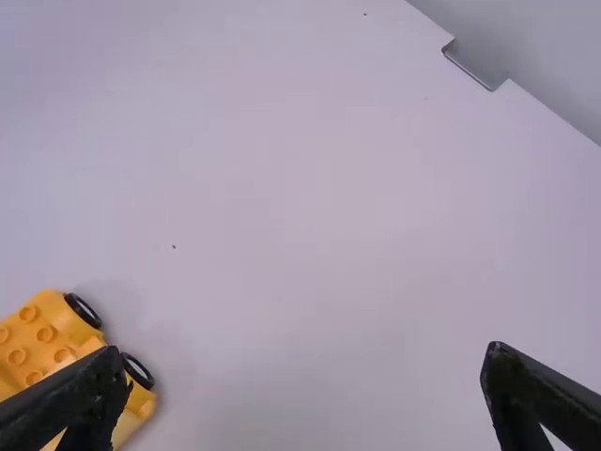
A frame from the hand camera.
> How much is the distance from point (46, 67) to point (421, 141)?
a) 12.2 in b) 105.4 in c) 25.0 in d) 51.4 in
a) 12.2 in
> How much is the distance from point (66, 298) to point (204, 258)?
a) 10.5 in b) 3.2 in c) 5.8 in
b) 3.2 in
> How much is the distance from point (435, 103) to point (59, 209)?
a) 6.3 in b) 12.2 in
b) 12.2 in
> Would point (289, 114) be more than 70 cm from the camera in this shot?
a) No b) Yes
a) No
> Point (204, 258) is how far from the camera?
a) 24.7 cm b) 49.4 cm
a) 24.7 cm
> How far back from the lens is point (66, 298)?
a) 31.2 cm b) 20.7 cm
b) 20.7 cm
